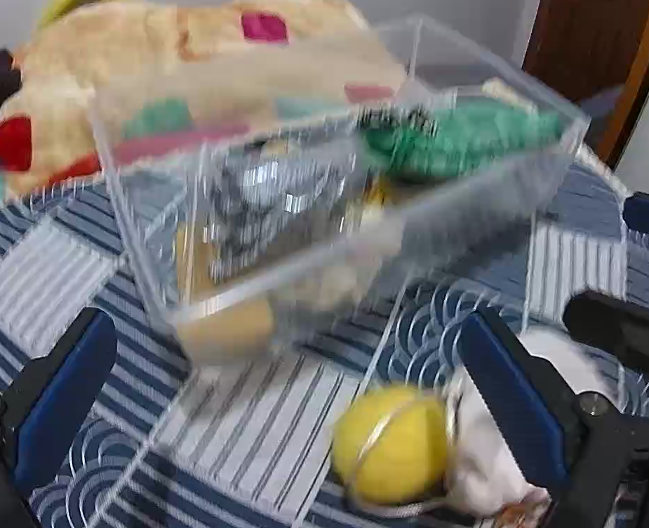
Report the depth value at point (503, 36).
[a] 196.2cm [b] 344.8cm
a
how far between the silvery pouch at (268, 195) and the yellow ball at (391, 444)
[a] 11.1cm [b] 5.7cm
a
Point (495, 38) or the blue-patterned bed cover at (233, 448), which one's closer?
[a] point (495, 38) [b] the blue-patterned bed cover at (233, 448)
b
Find the depth of the yellow ball at (391, 444).
[a] 3.1cm [b] 14.7cm [c] 1.5cm [d] 6.8cm
b
What is the distance between the camera and the silvery pouch at (268, 195)?
[a] 17.7cm [b] 37.1cm
a
How far apart are the blue-patterned bed cover at (233, 448) and point (99, 212) in real space, point to point?
[a] 17.2cm [b] 9.8cm
a
How far is point (452, 72) from me, looking through this camera?
[a] 5.0cm [b] 16.2cm [c] 9.0cm [d] 29.1cm
d
